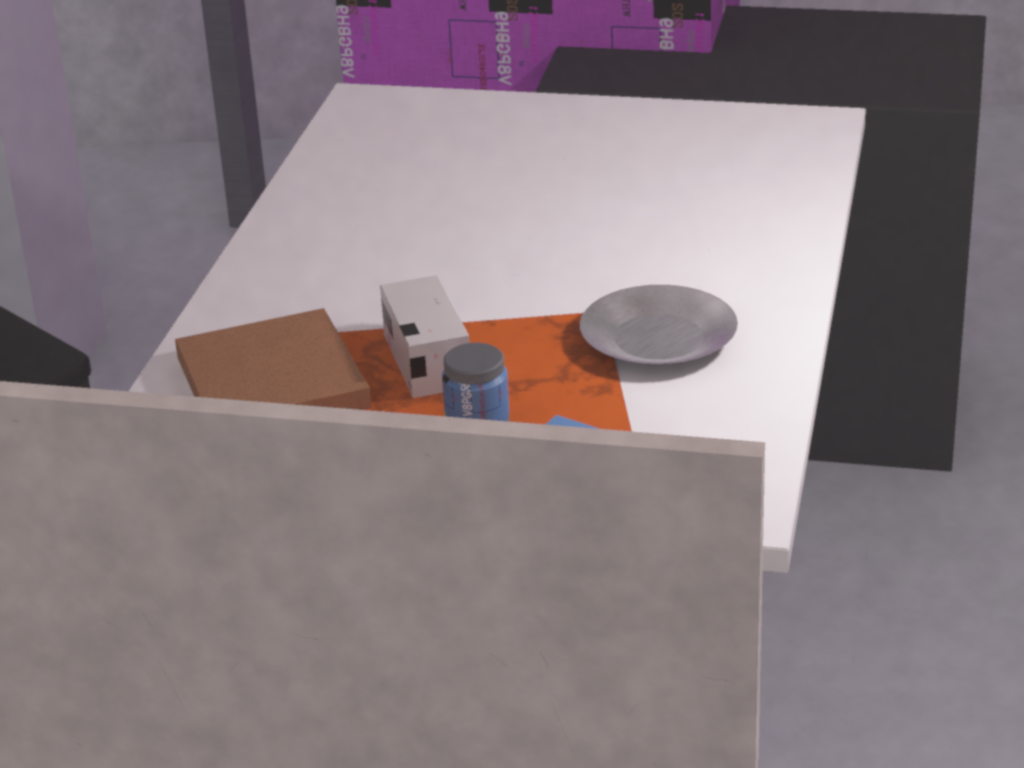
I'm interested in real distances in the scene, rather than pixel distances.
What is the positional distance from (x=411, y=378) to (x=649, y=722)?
2.214ft

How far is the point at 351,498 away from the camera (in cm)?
163.7

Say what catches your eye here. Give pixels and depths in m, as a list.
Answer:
- box (420, 331): 2.274 m

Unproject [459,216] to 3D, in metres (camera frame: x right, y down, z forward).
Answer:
(-0.064, -0.206, 2.640)

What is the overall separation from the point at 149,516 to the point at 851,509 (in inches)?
84.87

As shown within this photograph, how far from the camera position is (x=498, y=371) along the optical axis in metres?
2.151

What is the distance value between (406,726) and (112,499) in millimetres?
302

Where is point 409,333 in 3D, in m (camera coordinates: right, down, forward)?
(-0.108, -0.053, 2.271)

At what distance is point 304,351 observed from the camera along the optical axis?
232.7 cm

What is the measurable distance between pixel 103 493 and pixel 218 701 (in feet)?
0.702

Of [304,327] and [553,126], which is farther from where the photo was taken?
[553,126]

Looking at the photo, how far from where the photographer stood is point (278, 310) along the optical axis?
8.072ft

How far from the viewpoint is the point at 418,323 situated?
2.288m

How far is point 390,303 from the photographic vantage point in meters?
2.328

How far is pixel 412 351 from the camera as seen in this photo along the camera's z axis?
2.255 metres

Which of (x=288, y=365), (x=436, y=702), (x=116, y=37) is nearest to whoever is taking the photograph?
(x=436, y=702)

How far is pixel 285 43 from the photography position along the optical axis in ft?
16.071

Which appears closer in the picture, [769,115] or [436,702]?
[436,702]
